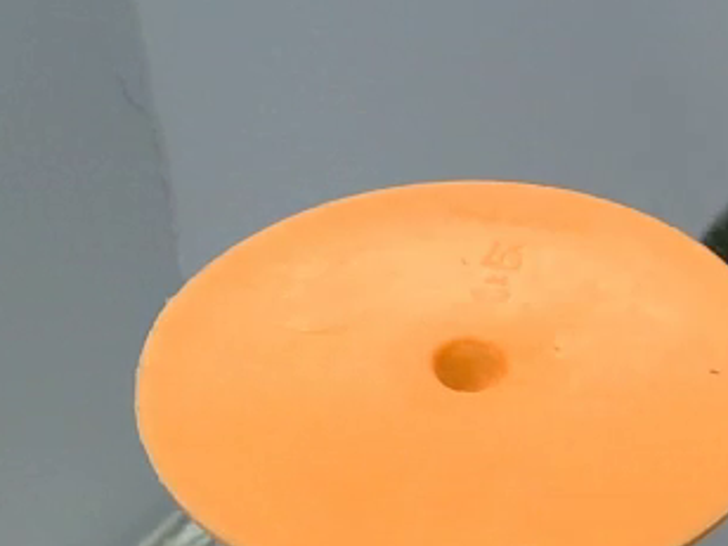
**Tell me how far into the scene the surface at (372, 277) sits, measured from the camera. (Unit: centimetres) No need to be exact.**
Somewhere near 12 cm.

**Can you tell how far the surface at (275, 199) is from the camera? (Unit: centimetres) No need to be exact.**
Maybe 84 cm.

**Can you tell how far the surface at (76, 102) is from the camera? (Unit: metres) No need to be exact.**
The camera is 0.79 m from the surface at (76, 102).

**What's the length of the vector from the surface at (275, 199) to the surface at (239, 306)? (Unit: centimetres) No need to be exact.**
The distance is about 72 cm.

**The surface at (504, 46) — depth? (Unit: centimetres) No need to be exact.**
It's about 67 cm away.

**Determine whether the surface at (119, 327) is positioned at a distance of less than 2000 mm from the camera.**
yes

